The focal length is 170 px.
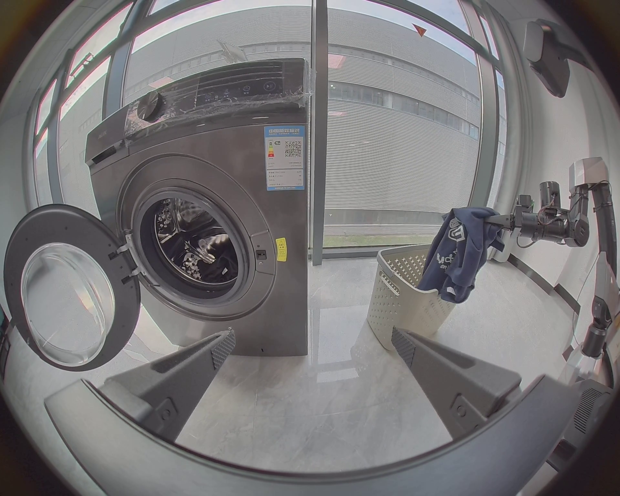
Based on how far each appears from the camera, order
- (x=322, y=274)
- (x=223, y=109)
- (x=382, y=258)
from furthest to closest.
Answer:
(x=322, y=274) > (x=382, y=258) > (x=223, y=109)

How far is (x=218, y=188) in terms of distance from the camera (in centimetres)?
28.2

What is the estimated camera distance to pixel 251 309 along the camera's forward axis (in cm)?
43.3

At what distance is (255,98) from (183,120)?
5.28 inches

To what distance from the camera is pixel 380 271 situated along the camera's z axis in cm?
56.2

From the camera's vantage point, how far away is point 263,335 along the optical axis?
48.5 cm

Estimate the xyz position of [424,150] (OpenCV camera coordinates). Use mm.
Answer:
(838, -710, 968)

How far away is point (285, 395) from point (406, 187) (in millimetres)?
1401

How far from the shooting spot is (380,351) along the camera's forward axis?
1.916 ft

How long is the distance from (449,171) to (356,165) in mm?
849

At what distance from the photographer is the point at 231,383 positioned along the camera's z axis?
18.18 inches

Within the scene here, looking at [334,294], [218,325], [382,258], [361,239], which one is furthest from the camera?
[361,239]

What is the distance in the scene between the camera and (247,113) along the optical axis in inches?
8.49

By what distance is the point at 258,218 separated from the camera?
1.029 feet

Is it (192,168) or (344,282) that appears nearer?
(192,168)

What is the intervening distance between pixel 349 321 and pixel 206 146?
0.807 meters

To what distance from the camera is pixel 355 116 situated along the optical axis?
2.793 ft

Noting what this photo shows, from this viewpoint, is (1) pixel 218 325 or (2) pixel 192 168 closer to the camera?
(2) pixel 192 168

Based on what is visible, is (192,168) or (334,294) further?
(334,294)

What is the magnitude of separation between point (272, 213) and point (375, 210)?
1.053 meters

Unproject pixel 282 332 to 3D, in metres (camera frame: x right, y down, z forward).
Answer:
(-0.082, 0.263, 0.482)

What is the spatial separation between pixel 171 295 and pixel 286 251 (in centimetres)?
39.5

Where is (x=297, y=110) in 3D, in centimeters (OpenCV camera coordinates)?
(-1.8, -22.0, 22.2)
